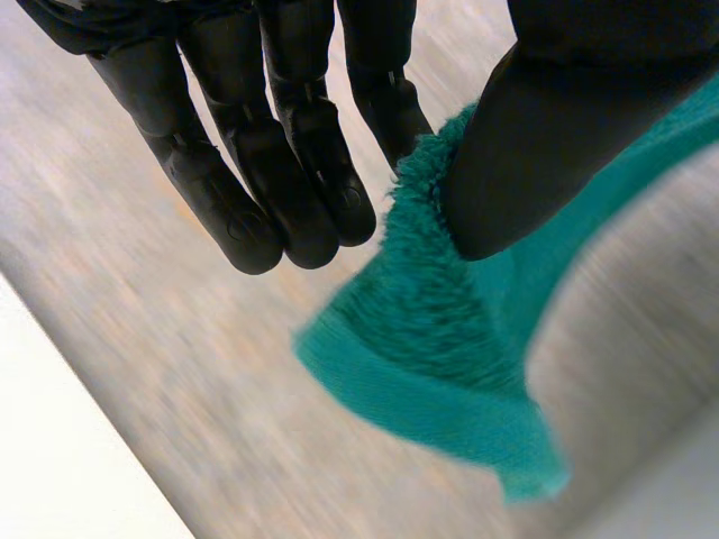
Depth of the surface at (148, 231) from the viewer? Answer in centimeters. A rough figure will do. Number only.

56

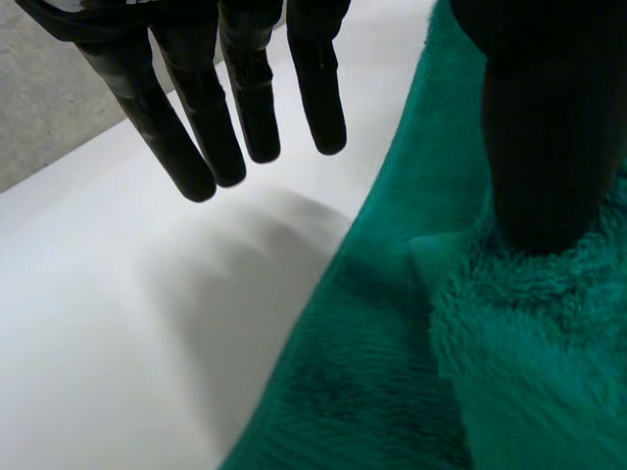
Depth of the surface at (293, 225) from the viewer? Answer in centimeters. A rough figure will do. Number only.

21

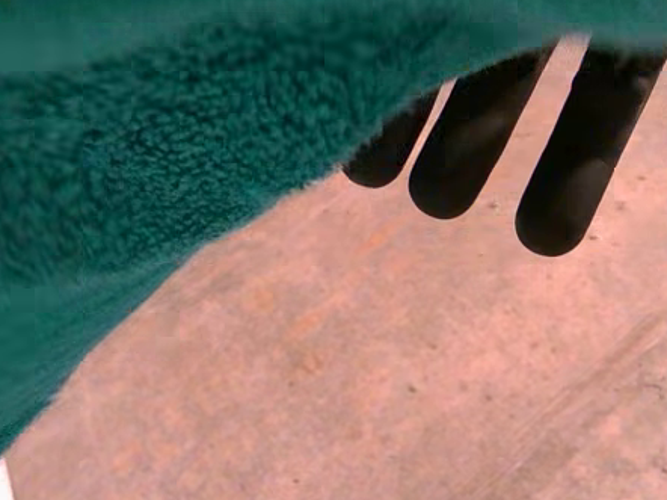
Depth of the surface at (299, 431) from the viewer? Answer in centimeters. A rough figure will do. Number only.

73

